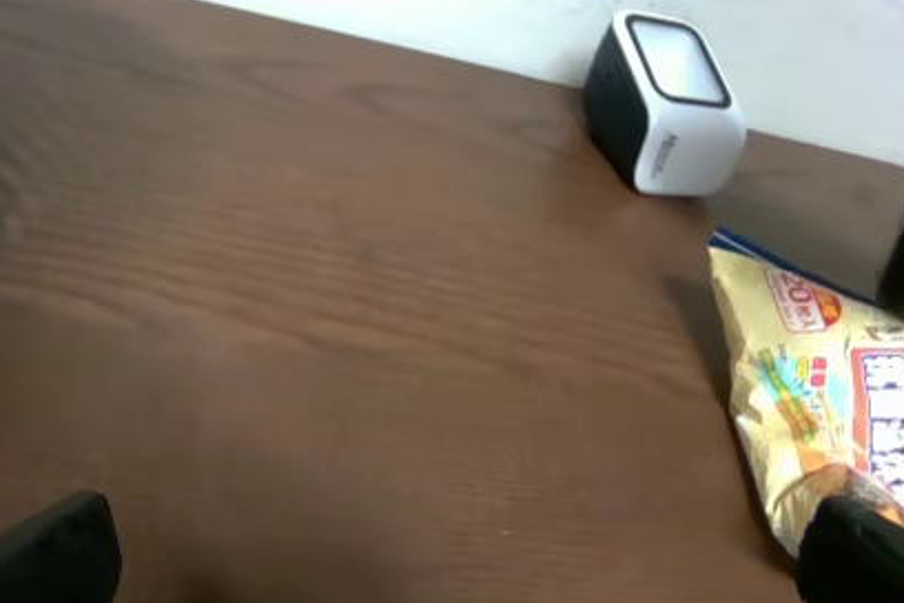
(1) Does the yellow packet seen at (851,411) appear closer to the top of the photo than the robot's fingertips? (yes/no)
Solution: Yes.
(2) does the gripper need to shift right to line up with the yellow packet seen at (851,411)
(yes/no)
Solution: yes
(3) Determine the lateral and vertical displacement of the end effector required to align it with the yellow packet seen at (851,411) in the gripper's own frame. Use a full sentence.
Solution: The gripper should go 17.9 cm to the right and 12.3 cm down.
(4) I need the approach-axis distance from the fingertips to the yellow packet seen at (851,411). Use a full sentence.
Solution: The fingertips would draw even with the yellow packet seen at (851,411) after a forward move of 19.3 cm.
